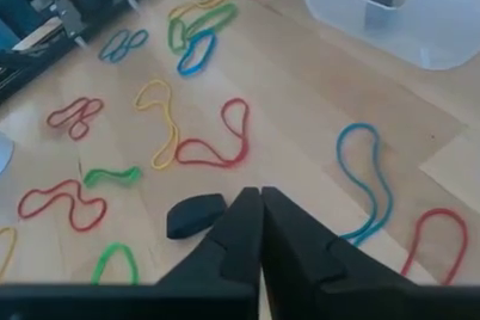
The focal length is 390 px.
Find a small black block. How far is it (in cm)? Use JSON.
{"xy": [194, 214], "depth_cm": 30.6}
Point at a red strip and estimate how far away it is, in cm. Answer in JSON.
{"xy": [31, 192], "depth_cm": 45.2}
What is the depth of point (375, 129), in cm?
29.9
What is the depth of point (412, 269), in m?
0.231
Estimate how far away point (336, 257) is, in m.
0.067
